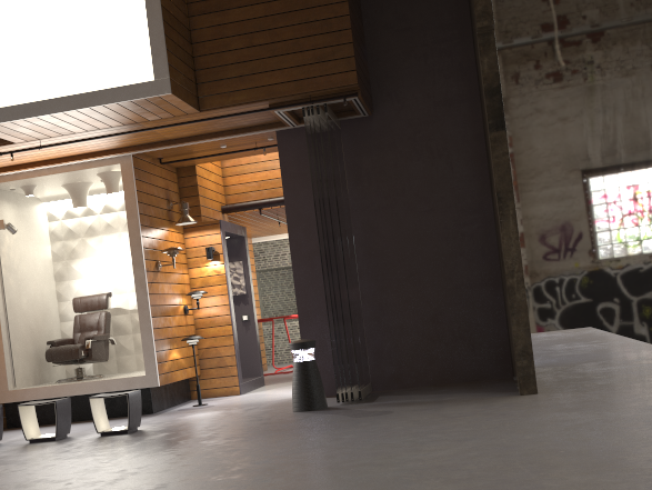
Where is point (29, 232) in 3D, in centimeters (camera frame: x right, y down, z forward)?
(-383, -16, 1258)

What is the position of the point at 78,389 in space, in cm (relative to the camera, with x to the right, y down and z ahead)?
(-289, 168, 1126)

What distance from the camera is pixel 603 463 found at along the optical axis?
495 cm

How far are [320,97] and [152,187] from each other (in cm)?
298

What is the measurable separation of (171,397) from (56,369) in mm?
1824

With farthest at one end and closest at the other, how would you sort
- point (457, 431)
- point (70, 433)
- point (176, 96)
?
point (70, 433)
point (176, 96)
point (457, 431)

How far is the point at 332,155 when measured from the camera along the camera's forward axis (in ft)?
32.6

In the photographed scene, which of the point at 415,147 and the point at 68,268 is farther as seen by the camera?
the point at 68,268

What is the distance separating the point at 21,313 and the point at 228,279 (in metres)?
2.67

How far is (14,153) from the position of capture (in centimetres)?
1070

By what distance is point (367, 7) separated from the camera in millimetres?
11105

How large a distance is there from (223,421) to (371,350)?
2.19 metres

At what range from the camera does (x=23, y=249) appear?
40.5 ft

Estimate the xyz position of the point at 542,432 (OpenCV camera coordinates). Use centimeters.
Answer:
(138, 119, 626)

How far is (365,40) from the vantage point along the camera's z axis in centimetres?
1109

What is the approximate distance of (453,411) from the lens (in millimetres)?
8022

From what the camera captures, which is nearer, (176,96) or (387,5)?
(176,96)

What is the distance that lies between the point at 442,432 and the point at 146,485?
2.12 meters

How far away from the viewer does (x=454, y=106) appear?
1090 cm

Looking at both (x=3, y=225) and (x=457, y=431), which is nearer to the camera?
(x=457, y=431)

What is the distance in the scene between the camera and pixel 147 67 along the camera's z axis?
10813mm

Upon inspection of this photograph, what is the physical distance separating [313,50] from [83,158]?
10.4 feet

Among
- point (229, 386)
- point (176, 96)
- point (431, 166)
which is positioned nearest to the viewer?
point (176, 96)
